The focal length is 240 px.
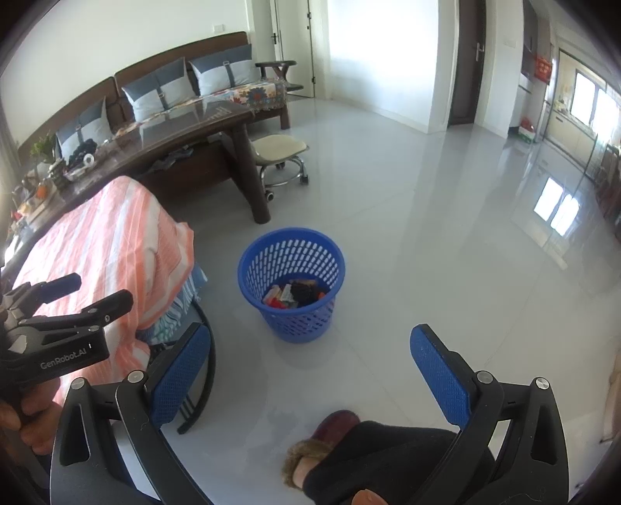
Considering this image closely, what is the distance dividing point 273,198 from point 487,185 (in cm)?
136.4

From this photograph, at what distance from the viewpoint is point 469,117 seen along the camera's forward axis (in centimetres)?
203.9

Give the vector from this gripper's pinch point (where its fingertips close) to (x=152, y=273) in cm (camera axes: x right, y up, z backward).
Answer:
(-24.3, 1.2, -18.6)

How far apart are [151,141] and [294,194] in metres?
0.710

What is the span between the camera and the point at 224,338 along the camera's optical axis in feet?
2.290

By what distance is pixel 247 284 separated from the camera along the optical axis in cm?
56.1

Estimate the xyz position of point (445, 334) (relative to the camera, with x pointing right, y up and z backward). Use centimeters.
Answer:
(44.4, -24.9, -65.6)

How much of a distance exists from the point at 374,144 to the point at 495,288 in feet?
4.064

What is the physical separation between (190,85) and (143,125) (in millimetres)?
974

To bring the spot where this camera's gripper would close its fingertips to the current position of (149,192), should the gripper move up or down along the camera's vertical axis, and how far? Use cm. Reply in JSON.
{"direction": "up", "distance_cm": 18.6}

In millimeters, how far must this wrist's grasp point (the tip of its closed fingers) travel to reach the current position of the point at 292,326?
465

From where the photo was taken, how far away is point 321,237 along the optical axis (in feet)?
1.990

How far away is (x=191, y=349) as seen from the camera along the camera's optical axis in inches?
3.67

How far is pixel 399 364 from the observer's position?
0.615m

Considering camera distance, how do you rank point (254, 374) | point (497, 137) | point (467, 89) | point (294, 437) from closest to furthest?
point (294, 437)
point (254, 374)
point (467, 89)
point (497, 137)

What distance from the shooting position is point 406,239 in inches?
36.42

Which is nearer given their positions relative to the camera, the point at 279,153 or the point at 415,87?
the point at 279,153

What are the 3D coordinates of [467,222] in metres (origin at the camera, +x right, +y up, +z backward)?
(0.786, 0.173, -0.981)

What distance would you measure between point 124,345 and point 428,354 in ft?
1.279

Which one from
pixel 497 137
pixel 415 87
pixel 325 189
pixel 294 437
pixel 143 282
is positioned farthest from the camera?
pixel 497 137

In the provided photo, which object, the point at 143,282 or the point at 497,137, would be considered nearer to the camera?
the point at 143,282

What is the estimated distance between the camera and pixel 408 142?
5.154 feet

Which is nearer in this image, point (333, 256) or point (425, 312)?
point (333, 256)

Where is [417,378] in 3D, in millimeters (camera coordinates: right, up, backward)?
(318, -354, -580)

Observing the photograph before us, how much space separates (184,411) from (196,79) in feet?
7.559

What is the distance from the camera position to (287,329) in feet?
1.947

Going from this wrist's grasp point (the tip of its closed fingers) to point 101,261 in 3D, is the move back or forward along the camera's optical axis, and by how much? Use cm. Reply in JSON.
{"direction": "forward", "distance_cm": 17.3}
